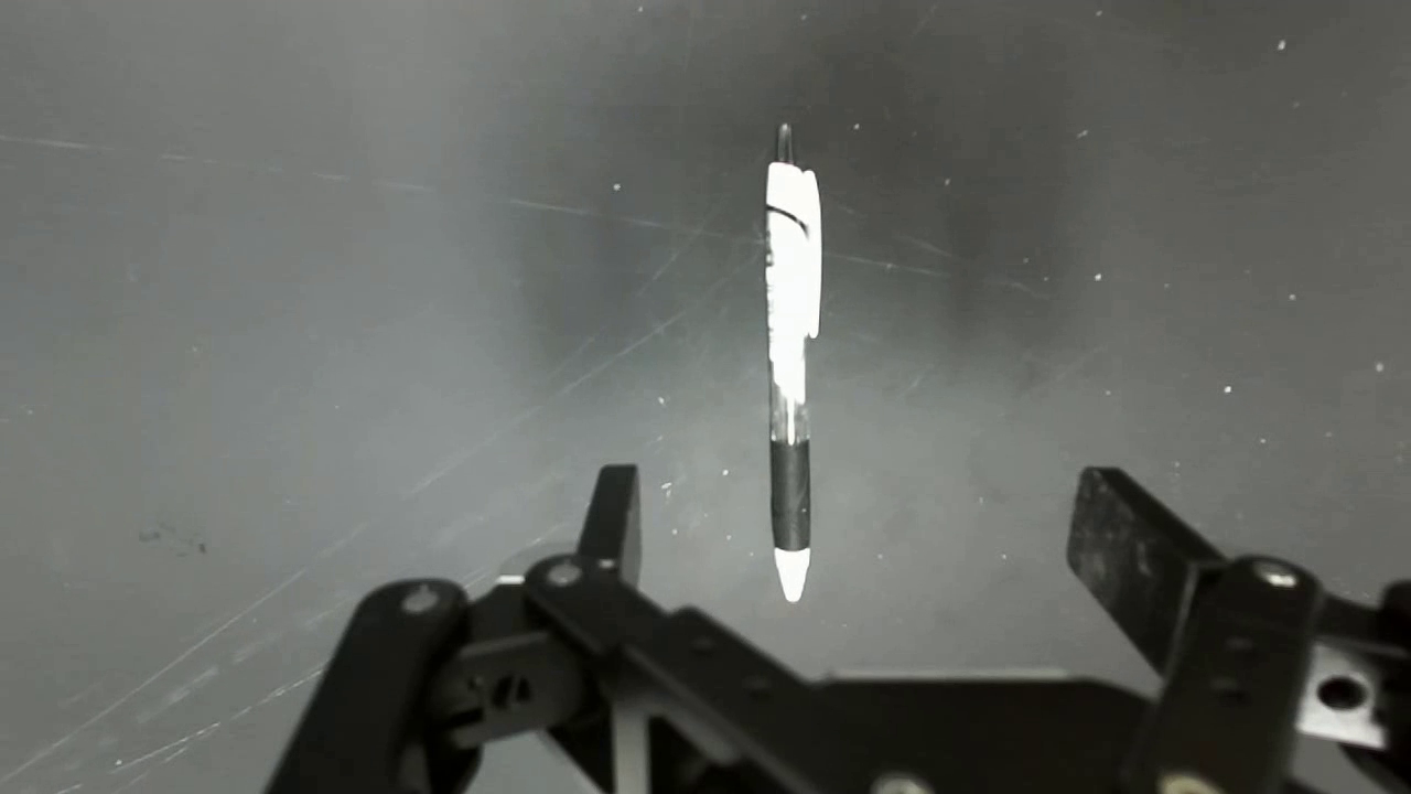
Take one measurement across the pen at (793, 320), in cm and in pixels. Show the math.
Actual span ≈ 13.1 cm
Edge pixels: (793, 162), (793, 601)
Apparent span = 601 − 162 = 439 px
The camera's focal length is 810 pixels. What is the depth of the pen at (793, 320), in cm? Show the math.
Depth = focal length × actual span ÷ apparent span = 810 × 13.1 ÷ 439 = 24.2 cm
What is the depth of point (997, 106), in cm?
21.3
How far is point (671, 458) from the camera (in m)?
0.242
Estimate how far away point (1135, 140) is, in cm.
21.7
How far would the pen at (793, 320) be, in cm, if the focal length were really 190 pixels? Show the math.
Depth = focal length × actual span ÷ apparent span = 190 × 13.1 ÷ 439 = 5.7 cm
